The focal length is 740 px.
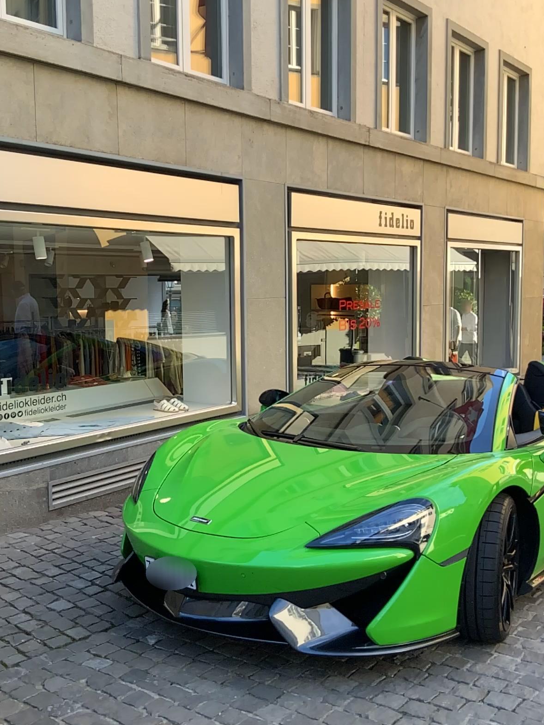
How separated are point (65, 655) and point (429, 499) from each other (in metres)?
1.64

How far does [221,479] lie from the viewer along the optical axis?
11.2ft

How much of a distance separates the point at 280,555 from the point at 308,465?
62cm

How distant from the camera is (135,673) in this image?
2940 mm

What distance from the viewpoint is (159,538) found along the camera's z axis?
316cm

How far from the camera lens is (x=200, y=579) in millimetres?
2969

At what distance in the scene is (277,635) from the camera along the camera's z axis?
287 centimetres

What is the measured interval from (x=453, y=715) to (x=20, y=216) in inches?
142

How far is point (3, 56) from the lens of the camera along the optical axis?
4.35 m

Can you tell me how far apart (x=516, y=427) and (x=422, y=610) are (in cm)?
193

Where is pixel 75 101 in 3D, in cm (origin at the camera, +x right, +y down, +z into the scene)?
(-126, -168, 469)

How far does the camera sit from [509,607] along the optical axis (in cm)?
352

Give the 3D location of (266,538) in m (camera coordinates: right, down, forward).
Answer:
(-0.02, 0.70, 2.94)

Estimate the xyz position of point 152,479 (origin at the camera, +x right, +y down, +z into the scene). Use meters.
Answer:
(-0.60, 0.59, 3.72)

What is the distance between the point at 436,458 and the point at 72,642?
1.81 m

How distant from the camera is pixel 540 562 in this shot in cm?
378

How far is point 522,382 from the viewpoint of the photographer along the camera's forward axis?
14.4 feet
